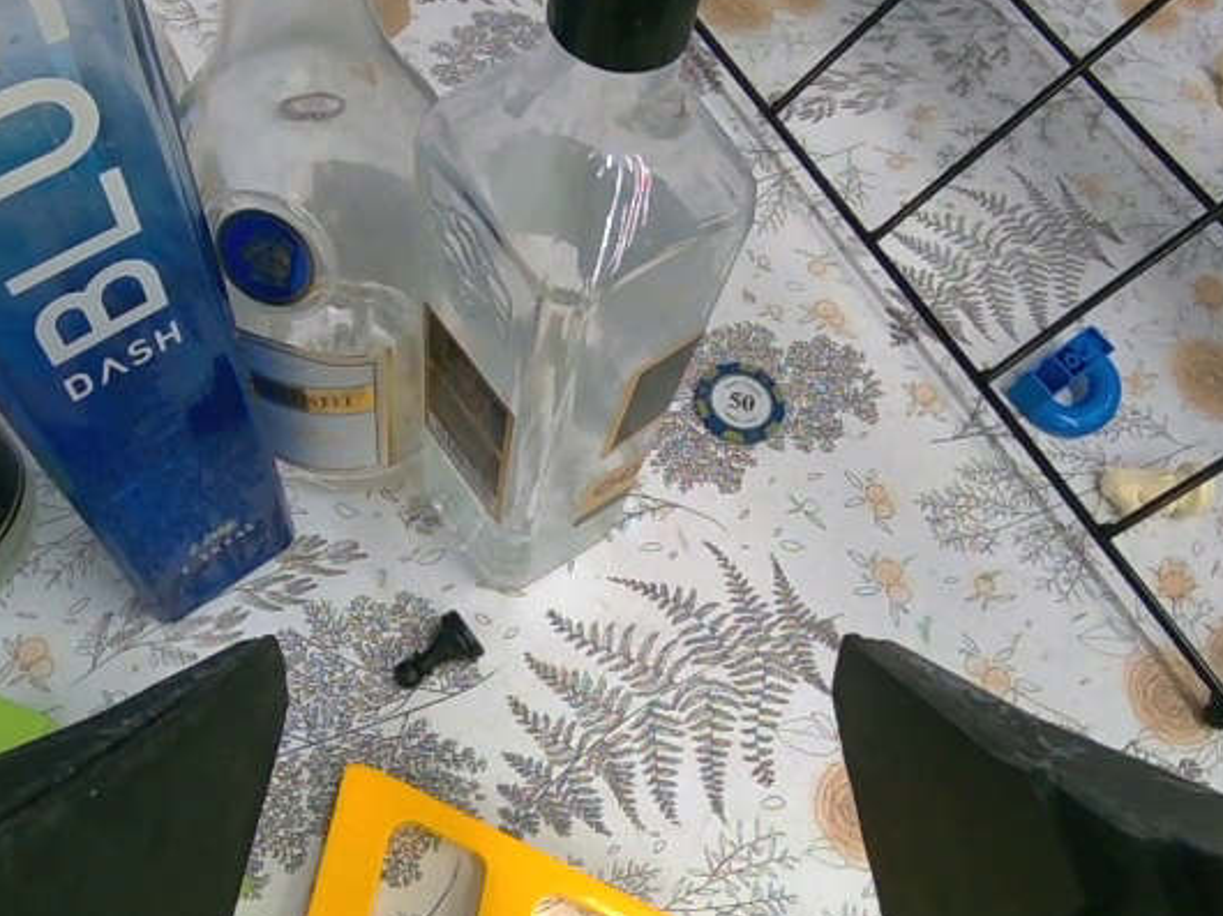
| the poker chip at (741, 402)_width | 4cm |
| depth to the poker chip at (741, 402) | 43cm |
